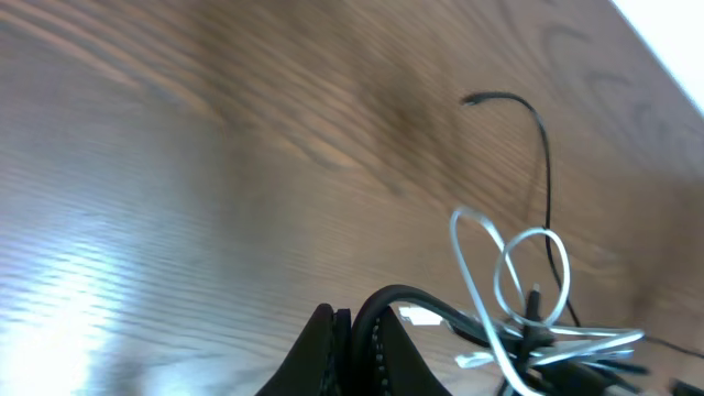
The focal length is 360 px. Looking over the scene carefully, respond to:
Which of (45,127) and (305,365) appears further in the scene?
(45,127)

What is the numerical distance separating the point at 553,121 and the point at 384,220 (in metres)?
0.27

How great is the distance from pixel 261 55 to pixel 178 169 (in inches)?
4.29

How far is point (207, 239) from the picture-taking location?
28.3 cm

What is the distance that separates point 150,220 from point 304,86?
15.9cm

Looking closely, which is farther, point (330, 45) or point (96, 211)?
point (330, 45)

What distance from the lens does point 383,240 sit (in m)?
0.36

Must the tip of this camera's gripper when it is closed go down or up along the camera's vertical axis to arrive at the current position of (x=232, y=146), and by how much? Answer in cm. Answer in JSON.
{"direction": "up", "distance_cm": 7.4}

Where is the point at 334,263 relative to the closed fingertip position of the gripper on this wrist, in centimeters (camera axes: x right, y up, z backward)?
(-1.8, -2.8, -24.5)

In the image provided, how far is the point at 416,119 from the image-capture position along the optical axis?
357 mm

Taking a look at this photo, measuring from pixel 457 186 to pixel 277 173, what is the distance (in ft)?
0.66

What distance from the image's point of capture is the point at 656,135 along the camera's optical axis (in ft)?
1.90

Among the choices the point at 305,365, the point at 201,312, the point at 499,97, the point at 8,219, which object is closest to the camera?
the point at 305,365

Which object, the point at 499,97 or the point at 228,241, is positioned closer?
the point at 228,241

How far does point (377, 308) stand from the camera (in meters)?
0.09

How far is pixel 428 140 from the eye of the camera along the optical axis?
367mm

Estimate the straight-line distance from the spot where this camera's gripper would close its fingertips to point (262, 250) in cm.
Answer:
22.4

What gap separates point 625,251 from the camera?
0.59m

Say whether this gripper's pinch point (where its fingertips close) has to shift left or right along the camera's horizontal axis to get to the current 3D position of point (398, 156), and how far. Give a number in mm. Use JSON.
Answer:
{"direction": "right", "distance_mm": 45}

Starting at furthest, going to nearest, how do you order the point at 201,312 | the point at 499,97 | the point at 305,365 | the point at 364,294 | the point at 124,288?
the point at 499,97, the point at 364,294, the point at 201,312, the point at 124,288, the point at 305,365

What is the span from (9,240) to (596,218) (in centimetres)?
66.3

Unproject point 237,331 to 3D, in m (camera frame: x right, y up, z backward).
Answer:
(-0.101, -0.115, -0.307)

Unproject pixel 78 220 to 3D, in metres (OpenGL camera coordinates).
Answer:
(-0.189, -0.015, -0.242)

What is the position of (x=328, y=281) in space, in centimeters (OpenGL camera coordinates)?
(-2.5, -7.8, -34.0)

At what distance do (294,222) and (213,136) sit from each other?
0.318 ft

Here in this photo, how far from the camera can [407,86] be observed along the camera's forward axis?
13.62 inches

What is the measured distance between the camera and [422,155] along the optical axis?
367 mm
